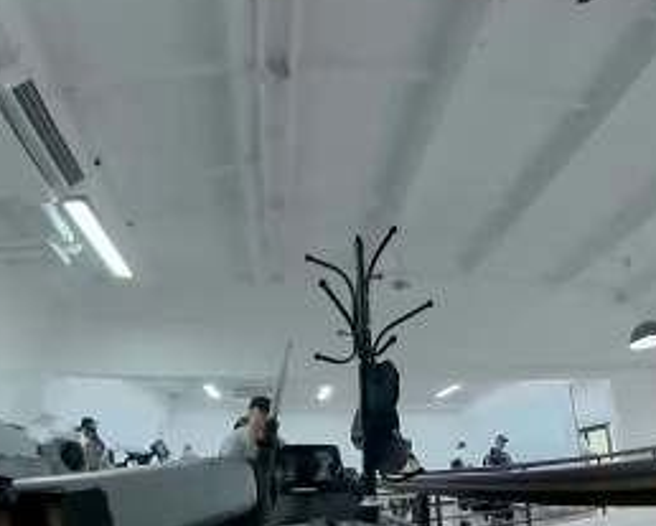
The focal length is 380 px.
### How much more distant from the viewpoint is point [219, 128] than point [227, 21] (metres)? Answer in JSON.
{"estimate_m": 0.88}

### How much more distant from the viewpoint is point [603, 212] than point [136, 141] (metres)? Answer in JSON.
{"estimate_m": 1.17}

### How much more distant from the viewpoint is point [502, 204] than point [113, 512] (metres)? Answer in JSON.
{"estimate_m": 4.38}

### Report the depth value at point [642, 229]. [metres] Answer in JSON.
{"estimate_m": 4.40}

